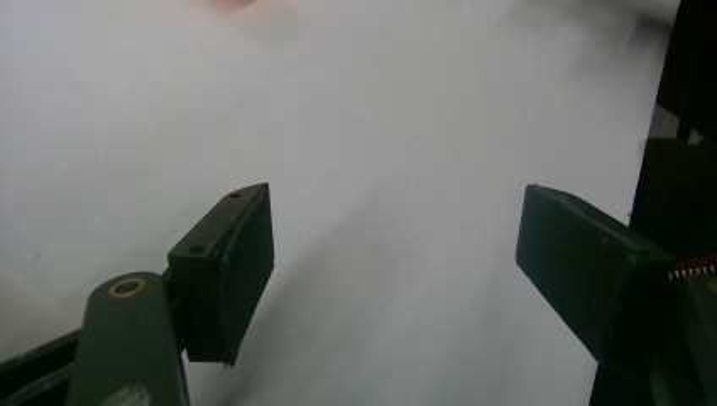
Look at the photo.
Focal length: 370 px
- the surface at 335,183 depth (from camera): 6in
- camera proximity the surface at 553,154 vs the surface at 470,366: the surface at 470,366
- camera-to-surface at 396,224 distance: 6in
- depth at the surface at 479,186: 7in
